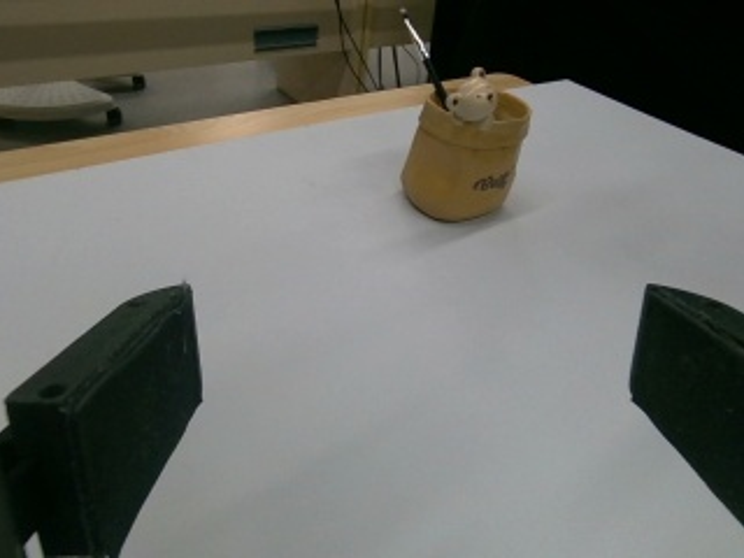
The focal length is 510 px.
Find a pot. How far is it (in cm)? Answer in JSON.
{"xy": [466, 163], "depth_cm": 34.5}
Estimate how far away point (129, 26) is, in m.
1.292
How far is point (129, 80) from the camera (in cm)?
210.1
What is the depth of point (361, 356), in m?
0.267
